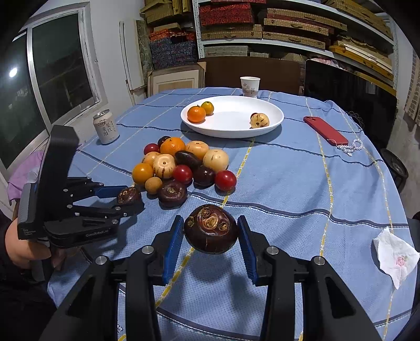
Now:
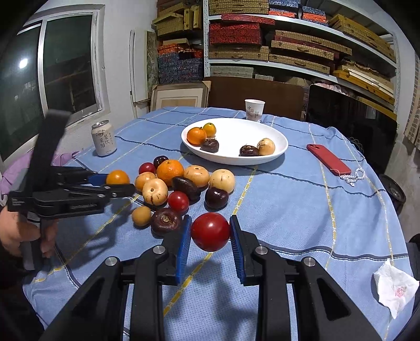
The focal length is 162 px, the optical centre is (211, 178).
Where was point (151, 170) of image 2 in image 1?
[155, 149]
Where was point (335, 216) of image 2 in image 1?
[332, 182]
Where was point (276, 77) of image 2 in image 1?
[271, 54]
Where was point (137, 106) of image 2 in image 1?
[135, 93]
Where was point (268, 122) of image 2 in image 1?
[265, 97]
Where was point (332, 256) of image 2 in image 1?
[331, 219]
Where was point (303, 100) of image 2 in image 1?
[300, 75]
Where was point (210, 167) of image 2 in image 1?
[210, 141]
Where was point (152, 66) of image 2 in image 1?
[145, 53]
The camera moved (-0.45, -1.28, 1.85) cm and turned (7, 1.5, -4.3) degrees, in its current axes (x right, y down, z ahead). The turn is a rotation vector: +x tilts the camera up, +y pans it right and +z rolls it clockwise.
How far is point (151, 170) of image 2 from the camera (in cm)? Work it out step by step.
In image 1: (155, 149)
Lens distortion: small
Without the rotation = (155, 149) rotated by (-7, -1.5, 4.3) degrees = (153, 165)
Shift in y = 165 - 170 = -5 px, too small to triangulate
Estimated depth ≈ 28.0 cm
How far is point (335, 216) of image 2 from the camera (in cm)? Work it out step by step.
In image 1: (332, 182)
Lens distortion: too large to triangulate
Estimated depth ≈ 19.8 cm
